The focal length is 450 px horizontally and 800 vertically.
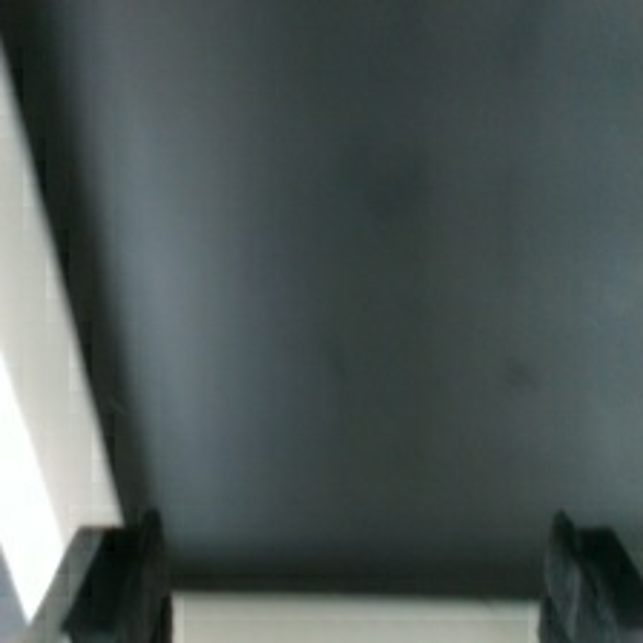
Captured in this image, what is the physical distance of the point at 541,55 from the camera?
0.13 metres

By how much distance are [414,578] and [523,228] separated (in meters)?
0.09

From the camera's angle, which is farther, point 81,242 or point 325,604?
point 325,604

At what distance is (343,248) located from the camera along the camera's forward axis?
14.8 centimetres

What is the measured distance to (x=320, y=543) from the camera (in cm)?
18.8

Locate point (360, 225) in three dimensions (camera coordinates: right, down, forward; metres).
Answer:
(0.011, -0.016, 0.145)

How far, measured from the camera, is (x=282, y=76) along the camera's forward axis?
5.23 inches

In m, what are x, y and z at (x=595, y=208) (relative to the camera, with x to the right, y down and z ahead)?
(0.082, -0.018, 0.138)

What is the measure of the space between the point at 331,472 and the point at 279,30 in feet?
0.31

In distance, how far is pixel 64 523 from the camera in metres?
0.19

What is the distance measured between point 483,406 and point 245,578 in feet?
0.35

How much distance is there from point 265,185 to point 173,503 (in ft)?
0.30

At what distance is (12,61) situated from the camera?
137 millimetres

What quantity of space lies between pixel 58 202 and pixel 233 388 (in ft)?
0.22

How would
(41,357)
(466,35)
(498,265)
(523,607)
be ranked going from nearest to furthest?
(466,35) < (498,265) < (41,357) < (523,607)

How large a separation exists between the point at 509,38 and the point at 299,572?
0.14m

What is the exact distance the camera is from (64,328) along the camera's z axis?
0.16m

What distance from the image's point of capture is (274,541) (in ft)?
0.62

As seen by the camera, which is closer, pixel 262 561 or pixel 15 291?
pixel 15 291

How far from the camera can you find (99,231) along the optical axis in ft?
0.50

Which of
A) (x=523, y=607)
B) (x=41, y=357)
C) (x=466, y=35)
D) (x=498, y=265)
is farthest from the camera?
(x=523, y=607)

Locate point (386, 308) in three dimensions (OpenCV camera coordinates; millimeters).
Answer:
(20, -1, 154)

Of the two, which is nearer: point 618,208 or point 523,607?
point 618,208
